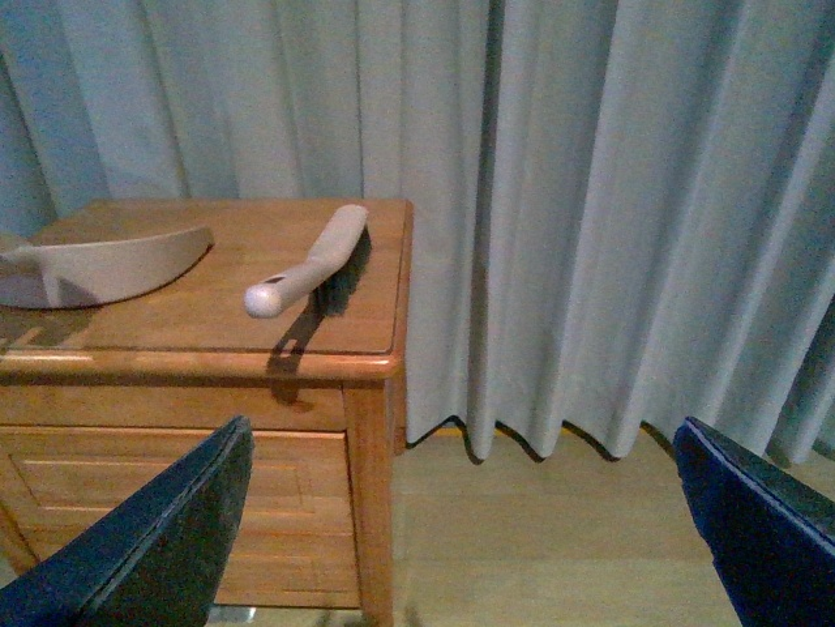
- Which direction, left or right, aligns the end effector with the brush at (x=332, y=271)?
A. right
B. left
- B.
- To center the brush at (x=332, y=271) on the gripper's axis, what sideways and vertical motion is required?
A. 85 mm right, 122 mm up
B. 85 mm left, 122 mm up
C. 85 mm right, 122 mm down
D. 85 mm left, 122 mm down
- D.
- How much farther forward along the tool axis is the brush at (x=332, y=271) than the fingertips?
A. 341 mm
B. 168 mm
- A.
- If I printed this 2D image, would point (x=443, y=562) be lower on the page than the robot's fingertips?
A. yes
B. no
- A.
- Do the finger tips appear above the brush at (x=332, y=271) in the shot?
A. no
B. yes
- A.
